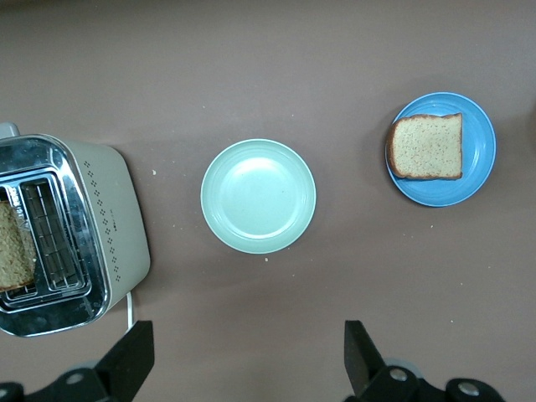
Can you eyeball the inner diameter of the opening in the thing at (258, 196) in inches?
~7.3 in
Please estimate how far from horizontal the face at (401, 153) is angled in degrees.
~2°
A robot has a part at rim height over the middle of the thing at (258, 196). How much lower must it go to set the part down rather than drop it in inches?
~0.6 in
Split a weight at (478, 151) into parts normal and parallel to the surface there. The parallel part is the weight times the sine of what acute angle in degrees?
~19°
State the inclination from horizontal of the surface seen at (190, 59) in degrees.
~0°
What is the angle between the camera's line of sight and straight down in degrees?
~5°
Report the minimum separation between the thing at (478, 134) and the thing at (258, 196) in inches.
~5.2 in
